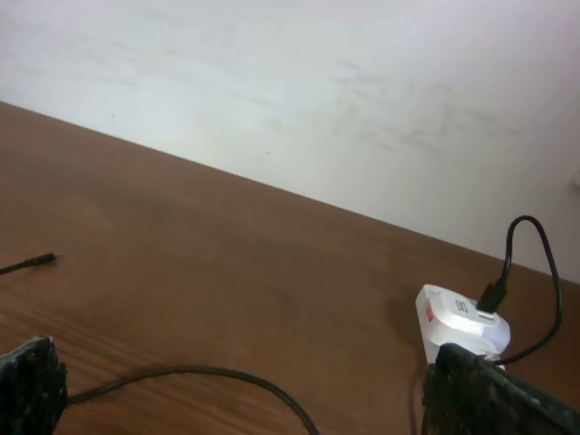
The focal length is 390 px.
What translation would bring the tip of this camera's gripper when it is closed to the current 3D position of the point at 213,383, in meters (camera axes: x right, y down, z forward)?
(-0.047, 0.089, 0.193)

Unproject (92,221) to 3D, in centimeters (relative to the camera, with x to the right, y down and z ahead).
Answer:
(-22.1, 0.5, 41.8)

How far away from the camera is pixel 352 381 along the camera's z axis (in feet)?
1.091

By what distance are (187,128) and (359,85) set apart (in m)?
0.271

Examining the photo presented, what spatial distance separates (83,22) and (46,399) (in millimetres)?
651

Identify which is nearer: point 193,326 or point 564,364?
point 193,326

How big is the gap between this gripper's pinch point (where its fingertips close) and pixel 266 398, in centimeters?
22.1

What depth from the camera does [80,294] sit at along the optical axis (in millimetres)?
322

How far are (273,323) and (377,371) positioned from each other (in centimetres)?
9.9

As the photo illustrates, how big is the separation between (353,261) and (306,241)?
0.212ft

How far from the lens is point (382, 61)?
0.549m

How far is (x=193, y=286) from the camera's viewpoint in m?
0.374

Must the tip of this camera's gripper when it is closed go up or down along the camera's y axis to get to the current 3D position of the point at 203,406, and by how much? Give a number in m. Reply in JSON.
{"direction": "down", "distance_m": 0.098}

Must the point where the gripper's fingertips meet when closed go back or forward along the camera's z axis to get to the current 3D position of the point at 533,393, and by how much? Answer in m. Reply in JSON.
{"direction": "back", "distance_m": 0.023}

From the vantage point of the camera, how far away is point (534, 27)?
514 millimetres

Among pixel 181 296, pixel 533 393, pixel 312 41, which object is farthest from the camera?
pixel 312 41

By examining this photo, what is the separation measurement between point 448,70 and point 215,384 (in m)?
0.490

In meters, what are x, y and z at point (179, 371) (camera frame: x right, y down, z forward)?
(-0.083, 0.116, 0.287)

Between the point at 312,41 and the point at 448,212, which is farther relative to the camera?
the point at 448,212

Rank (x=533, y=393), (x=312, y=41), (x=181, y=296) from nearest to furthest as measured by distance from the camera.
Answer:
(x=533, y=393)
(x=181, y=296)
(x=312, y=41)

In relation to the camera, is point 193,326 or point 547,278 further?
point 547,278

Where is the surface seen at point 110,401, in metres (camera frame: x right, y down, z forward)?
(-0.120, 0.123, 0.250)

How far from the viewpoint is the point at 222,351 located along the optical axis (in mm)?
317

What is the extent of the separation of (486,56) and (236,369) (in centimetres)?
49.7

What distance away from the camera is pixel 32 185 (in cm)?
44.5

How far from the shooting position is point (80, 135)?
0.607 m

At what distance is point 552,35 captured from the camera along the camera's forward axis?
0.515m
